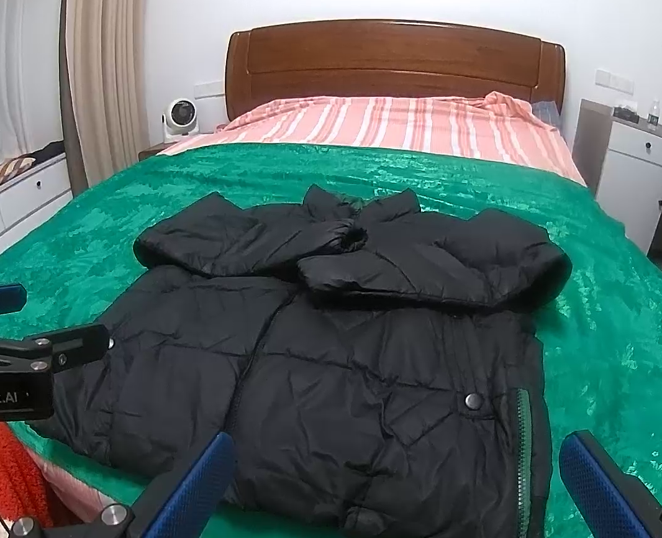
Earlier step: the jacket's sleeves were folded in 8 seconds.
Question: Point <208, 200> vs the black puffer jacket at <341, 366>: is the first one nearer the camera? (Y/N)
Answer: N.

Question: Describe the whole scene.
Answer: A black padded jacket lies on a bed with a shiny green cover, its sleeves folded across the front. Behind it are pink striped bedding and a brown wooden headboard against a white wall. Parts of a robot or gripper with blue pads show at the left and bottom edges.

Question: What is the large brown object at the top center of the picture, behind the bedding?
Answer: It is a wooden headboard.

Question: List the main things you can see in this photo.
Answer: Bed, headboard, jacket, green cover, striped bedding, curtain, cabinets, gripper parts.

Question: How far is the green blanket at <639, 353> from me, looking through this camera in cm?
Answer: 33.4

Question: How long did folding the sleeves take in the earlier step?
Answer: Folding the sleeves took 8 seconds.

